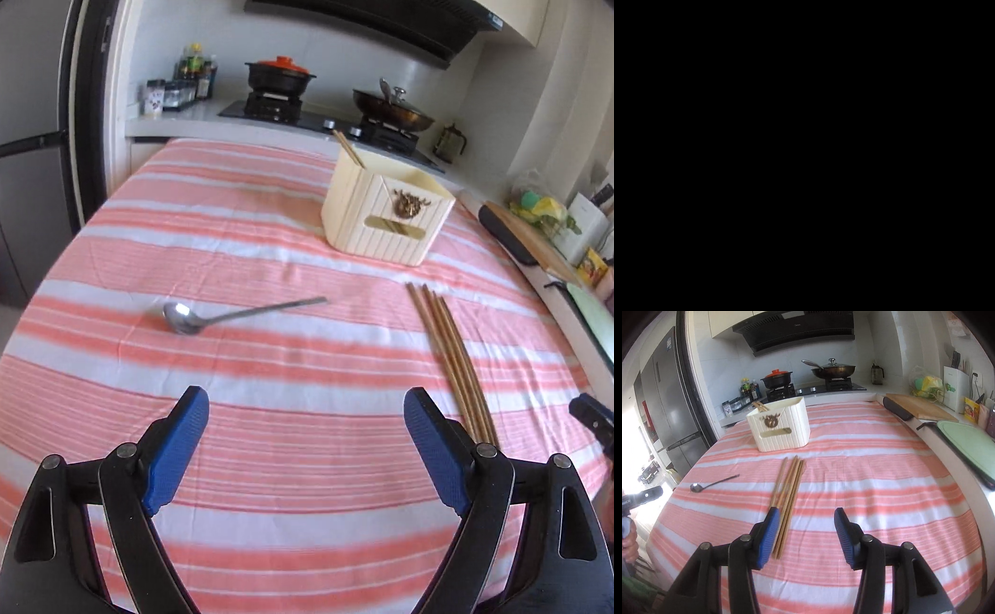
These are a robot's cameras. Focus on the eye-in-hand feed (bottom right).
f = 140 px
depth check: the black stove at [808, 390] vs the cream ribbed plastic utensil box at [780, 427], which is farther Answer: The black stove.
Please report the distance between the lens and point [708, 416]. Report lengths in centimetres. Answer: Around 75.4 centimetres.
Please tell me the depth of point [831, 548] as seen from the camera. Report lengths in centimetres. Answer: Around 18.1 centimetres.
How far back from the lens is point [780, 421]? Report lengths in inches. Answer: Around 14.1 inches.
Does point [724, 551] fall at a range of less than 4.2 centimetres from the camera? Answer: No.
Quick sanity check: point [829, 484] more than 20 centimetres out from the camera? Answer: Yes.
